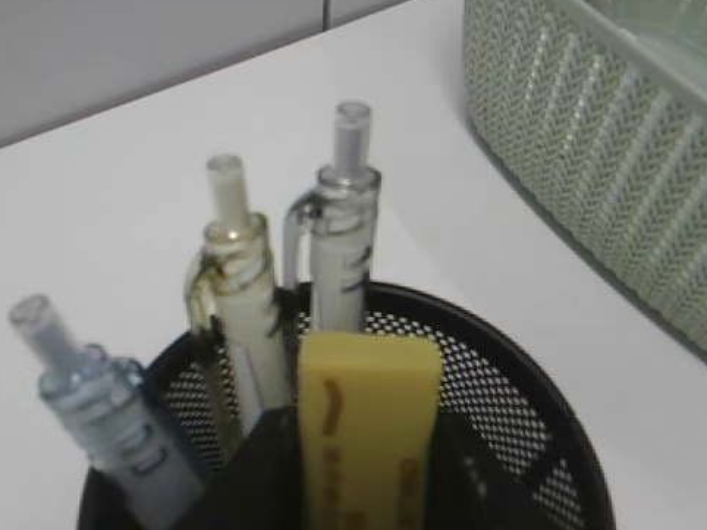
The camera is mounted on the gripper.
What's the range from the camera to the yellow rectangular eraser located at <364, 458>?
A) 6.0 centimetres
B) 10.5 centimetres
C) 18.5 centimetres
Answer: B
What's the depth to the surface at <9, 68>?
A) 45.9 centimetres
B) 26.1 centimetres
Answer: B
The surface at <213, 416> closer than the surface at <599, 259>?
A) Yes
B) No
Answer: A
How long would a straight line from the surface at <71, 124> to the surface at <59, 106> be?
Answer: 0.8 centimetres.
I'd like to know which is nearer the camera: the surface at <18, 285> or the surface at <71, 124>.
A) the surface at <18, 285>
B) the surface at <71, 124>
Answer: A
Please report the distance between the lens and the surface at <0, 433>.
A) 4.8 centimetres
B) 21.4 centimetres
C) 10.2 centimetres
D) 45.3 centimetres
Answer: B
Kindly provide the distance between the surface at <0, 433> and the yellow rectangular eraser located at <364, 458>.
A) 30.0 centimetres
B) 4.0 centimetres
C) 7.9 centimetres
D) 15.4 centimetres
Answer: D
